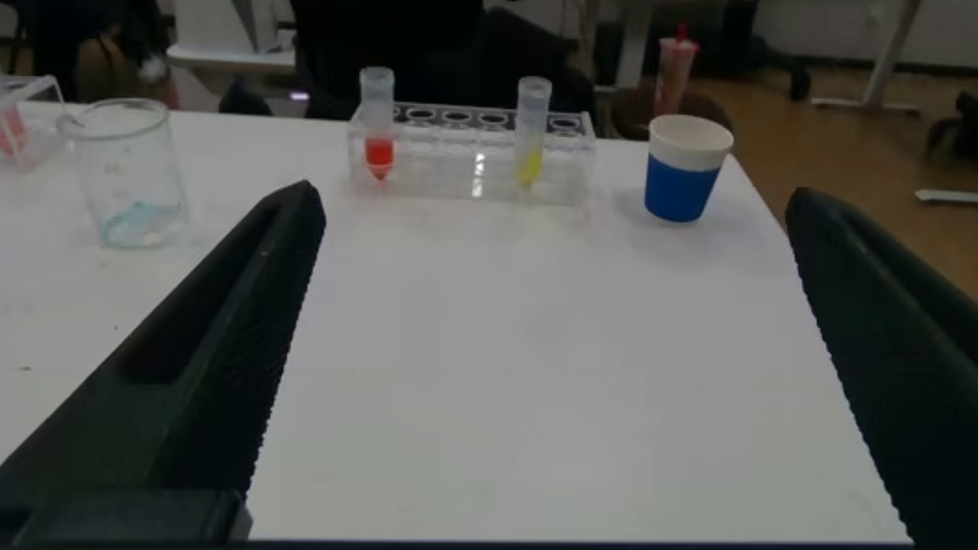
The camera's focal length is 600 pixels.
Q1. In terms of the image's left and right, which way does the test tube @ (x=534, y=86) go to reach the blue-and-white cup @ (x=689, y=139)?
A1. right

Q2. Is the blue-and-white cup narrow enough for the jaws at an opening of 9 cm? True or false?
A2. true

